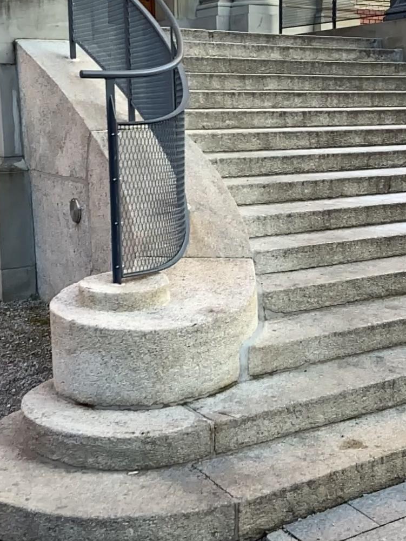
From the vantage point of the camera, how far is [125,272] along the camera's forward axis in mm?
3946

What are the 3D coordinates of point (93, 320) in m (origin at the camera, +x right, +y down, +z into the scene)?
(-0.43, 0.20, 3.44)

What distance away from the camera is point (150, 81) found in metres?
3.78

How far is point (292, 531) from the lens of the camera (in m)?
3.11

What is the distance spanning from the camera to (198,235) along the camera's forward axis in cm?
438

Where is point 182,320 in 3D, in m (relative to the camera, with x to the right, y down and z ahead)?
(-0.08, 0.20, 3.53)

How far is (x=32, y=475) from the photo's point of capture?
3.22 meters

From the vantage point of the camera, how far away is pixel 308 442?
3431 millimetres

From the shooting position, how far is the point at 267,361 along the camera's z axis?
385cm

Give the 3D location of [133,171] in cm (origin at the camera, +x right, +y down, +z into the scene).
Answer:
(-30, -44, 377)

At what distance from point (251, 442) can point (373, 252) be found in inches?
71.0

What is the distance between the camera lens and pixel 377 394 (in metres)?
3.78

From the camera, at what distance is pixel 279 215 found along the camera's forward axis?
494cm
